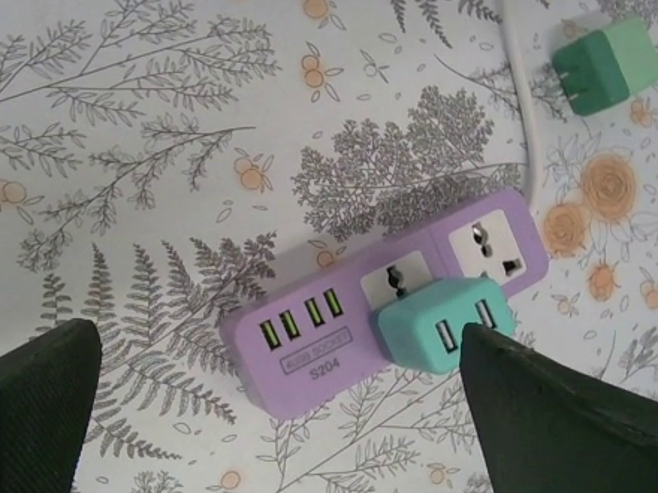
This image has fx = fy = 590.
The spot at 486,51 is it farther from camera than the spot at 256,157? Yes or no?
Yes.
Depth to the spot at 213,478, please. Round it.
26 cm.
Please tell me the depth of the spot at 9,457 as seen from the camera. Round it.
10 cm.
